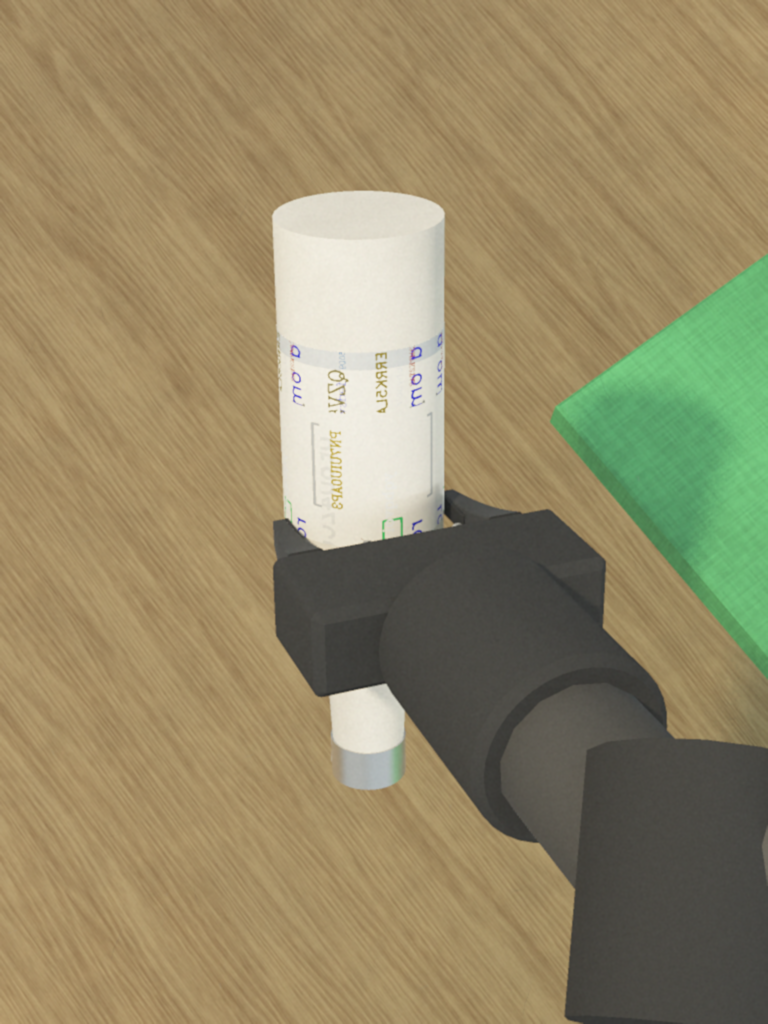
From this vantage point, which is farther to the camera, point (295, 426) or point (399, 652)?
point (295, 426)

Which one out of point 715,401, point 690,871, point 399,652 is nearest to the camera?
point 690,871

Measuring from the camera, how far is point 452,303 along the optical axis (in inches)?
81.81

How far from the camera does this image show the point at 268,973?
182.3cm

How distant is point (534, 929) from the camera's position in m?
1.85

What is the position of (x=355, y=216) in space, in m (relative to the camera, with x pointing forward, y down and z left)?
(0.610, -0.103, 0.010)

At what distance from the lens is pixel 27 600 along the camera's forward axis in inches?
76.31

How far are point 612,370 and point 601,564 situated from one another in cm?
50.4

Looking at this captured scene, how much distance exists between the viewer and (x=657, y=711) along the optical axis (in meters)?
0.52

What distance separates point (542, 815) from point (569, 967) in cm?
4.8

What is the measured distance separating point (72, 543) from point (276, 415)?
0.900ft

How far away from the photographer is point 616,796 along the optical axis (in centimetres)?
44.5

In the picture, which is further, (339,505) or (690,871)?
(339,505)

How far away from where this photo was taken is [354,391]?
0.61 metres

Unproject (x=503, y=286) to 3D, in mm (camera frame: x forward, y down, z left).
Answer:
(2088, -268, -142)

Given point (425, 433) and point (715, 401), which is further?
point (715, 401)

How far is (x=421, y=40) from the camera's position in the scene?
2191 mm

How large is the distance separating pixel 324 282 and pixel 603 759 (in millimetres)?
214

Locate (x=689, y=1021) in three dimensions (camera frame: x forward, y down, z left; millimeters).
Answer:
(415, 120, -72)

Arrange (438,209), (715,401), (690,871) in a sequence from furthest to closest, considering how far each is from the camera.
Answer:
1. (715,401)
2. (438,209)
3. (690,871)

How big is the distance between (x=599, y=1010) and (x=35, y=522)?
1.61m

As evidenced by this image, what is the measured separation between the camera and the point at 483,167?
7.015ft

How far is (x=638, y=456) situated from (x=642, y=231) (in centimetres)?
111.2
